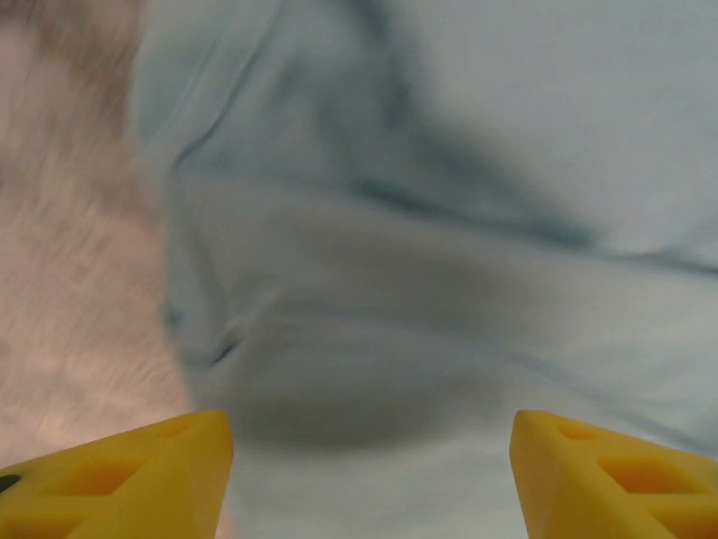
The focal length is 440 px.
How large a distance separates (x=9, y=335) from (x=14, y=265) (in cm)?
2.1

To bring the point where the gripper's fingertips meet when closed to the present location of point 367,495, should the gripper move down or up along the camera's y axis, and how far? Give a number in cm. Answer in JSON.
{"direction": "down", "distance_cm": 3.4}

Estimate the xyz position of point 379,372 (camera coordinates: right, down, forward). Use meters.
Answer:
(0.004, 0.030, 0.130)

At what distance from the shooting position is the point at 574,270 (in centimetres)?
12.6

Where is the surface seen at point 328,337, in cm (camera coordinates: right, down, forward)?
(-1.1, 2.0, 13.0)

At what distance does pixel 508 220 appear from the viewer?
12.6 cm

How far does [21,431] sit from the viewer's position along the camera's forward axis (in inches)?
5.10

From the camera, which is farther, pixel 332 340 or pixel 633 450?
pixel 332 340

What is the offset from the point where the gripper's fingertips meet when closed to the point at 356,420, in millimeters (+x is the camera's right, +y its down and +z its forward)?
(-4, 10, 38)

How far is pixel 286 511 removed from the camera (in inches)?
5.25

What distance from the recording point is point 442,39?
0.124 meters

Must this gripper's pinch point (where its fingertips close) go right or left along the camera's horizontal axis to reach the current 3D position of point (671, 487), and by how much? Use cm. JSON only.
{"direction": "right", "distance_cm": 4.5}

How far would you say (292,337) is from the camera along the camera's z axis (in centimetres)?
12.9

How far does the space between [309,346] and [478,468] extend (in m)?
0.064

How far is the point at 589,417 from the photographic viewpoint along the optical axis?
0.432ft

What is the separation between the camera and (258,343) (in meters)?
0.129

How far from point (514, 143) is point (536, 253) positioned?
3.2 centimetres

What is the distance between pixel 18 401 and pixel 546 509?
14.4cm

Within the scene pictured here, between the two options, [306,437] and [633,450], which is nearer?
[633,450]

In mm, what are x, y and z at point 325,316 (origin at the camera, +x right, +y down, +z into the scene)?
(-11, 13, 129)

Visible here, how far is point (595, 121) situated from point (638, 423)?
3.59 inches

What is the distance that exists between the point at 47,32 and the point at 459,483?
0.580ft

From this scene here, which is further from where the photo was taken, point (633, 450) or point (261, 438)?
point (261, 438)

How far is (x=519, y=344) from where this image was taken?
0.419 ft

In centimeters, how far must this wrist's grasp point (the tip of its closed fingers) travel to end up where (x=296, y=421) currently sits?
4.5
